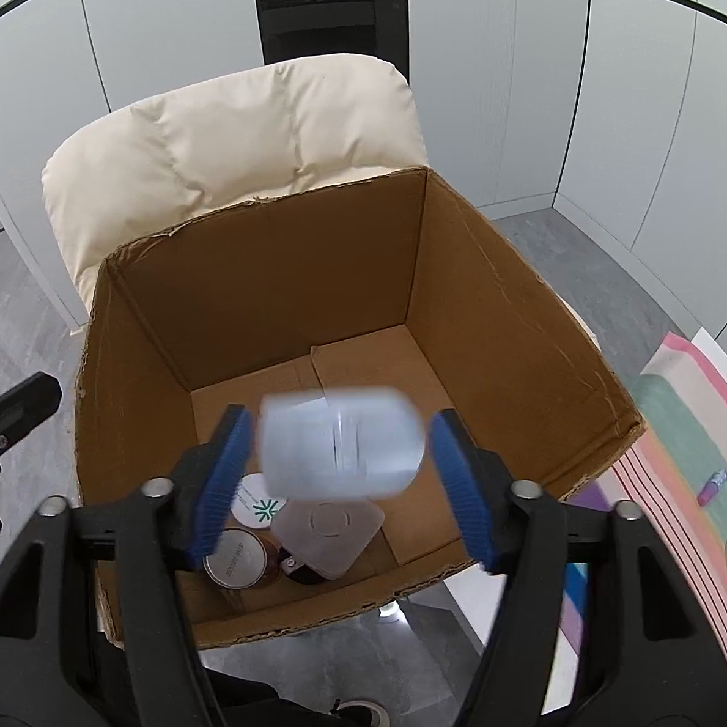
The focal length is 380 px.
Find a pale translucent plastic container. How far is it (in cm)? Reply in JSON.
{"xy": [343, 446], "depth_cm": 10.9}
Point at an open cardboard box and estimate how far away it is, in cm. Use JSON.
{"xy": [520, 299], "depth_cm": 24.9}
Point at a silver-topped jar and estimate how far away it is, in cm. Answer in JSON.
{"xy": [236, 556], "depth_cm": 24.9}
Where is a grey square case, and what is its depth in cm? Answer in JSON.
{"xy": [331, 529], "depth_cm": 28.4}
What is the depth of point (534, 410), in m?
0.26
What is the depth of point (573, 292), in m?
1.06
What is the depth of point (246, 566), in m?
0.24
